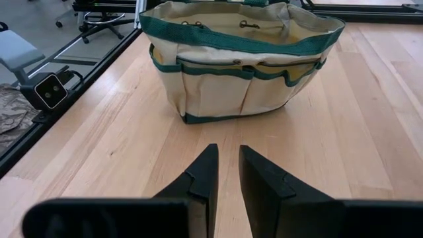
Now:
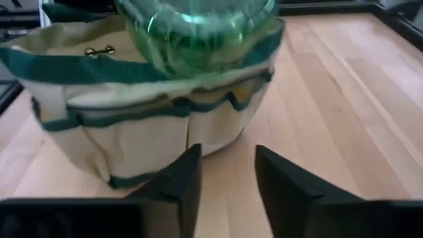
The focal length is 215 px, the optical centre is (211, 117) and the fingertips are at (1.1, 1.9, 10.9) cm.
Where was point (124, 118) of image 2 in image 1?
[209, 71]
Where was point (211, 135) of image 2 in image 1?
[263, 99]
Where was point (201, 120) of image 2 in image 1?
[259, 86]
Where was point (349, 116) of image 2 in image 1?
[382, 104]
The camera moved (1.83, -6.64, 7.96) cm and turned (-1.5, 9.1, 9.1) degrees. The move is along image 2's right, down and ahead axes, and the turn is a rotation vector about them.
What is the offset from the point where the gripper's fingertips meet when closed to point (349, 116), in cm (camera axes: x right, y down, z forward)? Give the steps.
Match in image 1: (382, 104)
Lens distortion: small
With the camera's turn undone = (382, 104) rotated by (1.5, -9.1, -9.1) degrees = (329, 78)
Disparity in y = 78 − 116 = -38 px
Pixels from centre = 78 − 117 = -39 px
Depth = (focal length × move down − pixels from centre × move ahead) / disparity = (215 × (-6.64) − (-39) × 7.96) / (-38) = (-1427.6 − (-310.44)) / (-38) = -1117.16 / (-38) = 29.4 cm
Right of the camera ≈ 19.1 cm
Down from the camera ≈ -0.2 cm
From the fingertips = (right, down, depth) − fingertips = (19.1, -0.2, 29.4) − (1.1, 1.9, 10.9) = (18.0, -2.1, 18.5) cm
Would closing now pinch that exact spot? no
